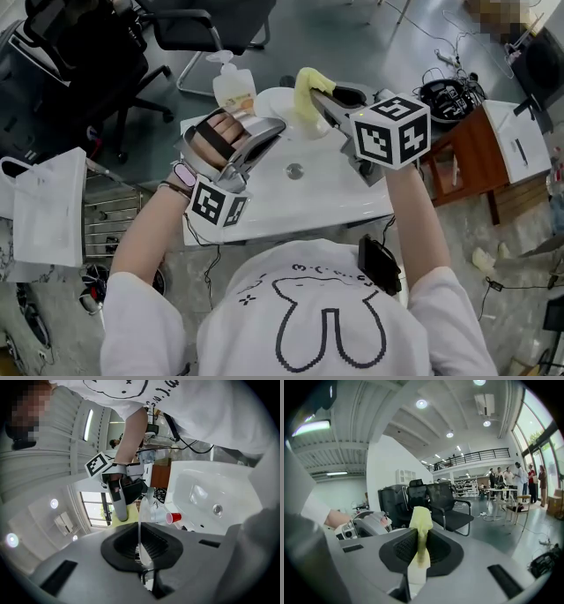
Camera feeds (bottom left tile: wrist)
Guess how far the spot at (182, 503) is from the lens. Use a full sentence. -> From the lens, the spot at (182, 503) is about 15.3 inches away.
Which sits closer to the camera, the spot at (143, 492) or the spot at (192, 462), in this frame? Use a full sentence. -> Between the spot at (143, 492) and the spot at (192, 462), the one more in the foreground is the spot at (192, 462).
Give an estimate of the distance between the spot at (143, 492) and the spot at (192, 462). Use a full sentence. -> The segment joining the spot at (143, 492) and the spot at (192, 462) has a length of 119.6 inches.
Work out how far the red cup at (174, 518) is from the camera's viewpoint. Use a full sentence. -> From where the picture was taken, the red cup at (174, 518) is about 13.4 inches away.
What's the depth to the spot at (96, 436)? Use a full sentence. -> The z-distance from the camera to the spot at (96, 436) is 93.0 inches.
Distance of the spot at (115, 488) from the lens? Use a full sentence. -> The z-distance from the camera to the spot at (115, 488) is 6.1 inches.
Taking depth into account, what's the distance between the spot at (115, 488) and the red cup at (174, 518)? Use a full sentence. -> The actual distance between the spot at (115, 488) and the red cup at (174, 518) is close to 14.3 inches.
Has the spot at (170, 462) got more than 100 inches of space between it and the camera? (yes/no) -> No.
